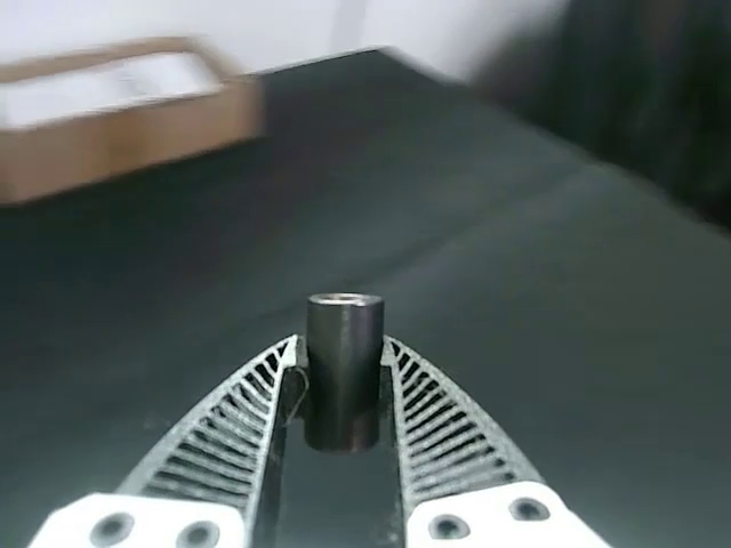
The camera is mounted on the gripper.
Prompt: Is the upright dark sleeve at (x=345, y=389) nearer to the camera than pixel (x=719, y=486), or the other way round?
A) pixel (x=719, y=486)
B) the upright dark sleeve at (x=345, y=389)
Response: B)

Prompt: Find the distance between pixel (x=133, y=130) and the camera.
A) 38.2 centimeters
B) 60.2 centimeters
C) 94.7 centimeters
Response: A)

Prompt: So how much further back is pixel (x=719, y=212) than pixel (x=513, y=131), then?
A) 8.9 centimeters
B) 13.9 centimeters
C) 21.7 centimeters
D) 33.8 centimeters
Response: D)

